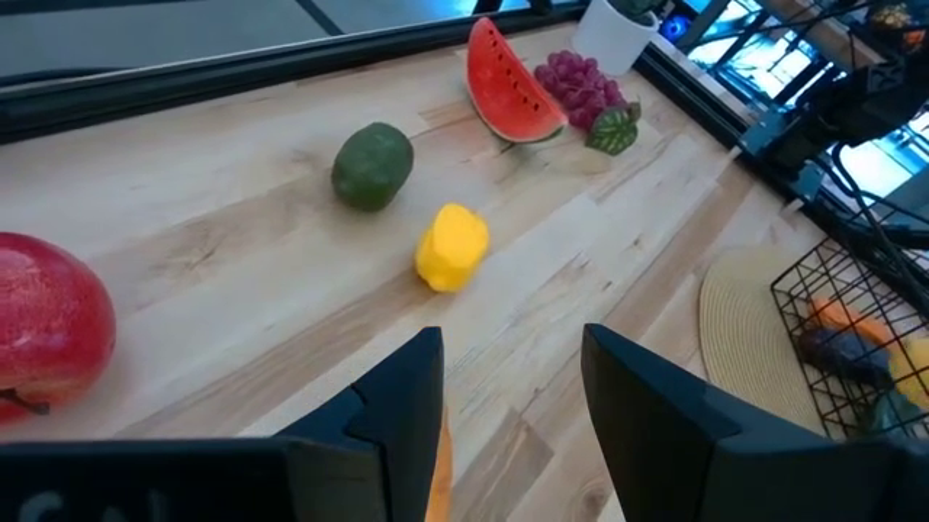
the avocado - width (metres):
0.050
the watermelon slice observed depth (metres):
0.445
